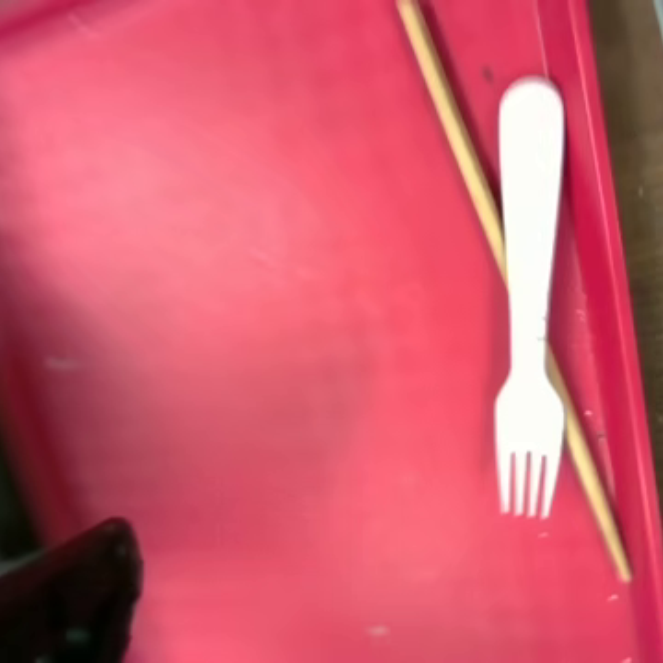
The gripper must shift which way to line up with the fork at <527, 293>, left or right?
Right.
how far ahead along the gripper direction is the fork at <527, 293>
0.13 m.
